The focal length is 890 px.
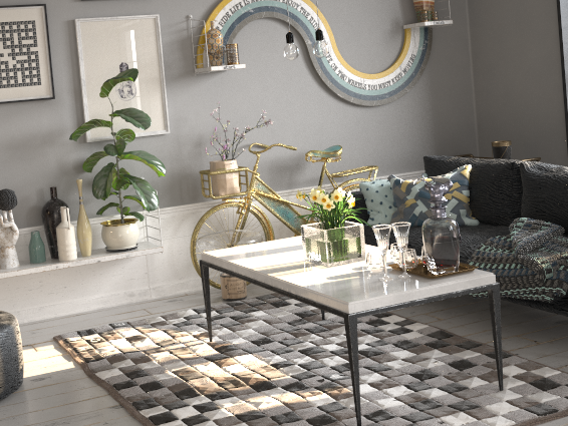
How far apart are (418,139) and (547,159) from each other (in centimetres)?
93

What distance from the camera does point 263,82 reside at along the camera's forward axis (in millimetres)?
6232

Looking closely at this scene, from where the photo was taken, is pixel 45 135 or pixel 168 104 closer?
pixel 45 135

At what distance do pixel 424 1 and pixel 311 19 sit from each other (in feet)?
3.00

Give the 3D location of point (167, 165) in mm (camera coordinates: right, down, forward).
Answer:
(-787, -317, 5948)

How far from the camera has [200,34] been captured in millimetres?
5971

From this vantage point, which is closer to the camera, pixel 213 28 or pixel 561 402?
pixel 561 402

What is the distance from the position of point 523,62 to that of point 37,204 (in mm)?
3620

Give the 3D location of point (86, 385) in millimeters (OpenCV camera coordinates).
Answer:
(-951, 830, 4303)

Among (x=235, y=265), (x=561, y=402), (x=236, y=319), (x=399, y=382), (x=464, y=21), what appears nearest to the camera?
(x=561, y=402)

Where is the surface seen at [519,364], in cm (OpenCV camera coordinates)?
(104, 67, 418)

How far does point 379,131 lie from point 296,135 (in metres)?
0.71

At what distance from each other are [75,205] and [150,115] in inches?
30.4

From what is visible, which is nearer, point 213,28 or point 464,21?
point 213,28

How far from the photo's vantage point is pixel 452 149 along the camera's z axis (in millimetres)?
7063

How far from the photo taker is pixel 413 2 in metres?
6.68

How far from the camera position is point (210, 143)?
239 inches

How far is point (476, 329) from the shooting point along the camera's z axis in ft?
15.8

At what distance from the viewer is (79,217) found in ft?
17.9

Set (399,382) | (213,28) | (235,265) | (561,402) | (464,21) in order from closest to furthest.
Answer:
(561,402) < (399,382) < (235,265) < (213,28) < (464,21)

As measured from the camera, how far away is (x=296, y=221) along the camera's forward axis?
6.23m

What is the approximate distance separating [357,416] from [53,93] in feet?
9.93

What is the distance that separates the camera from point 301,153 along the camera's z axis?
21.1 feet
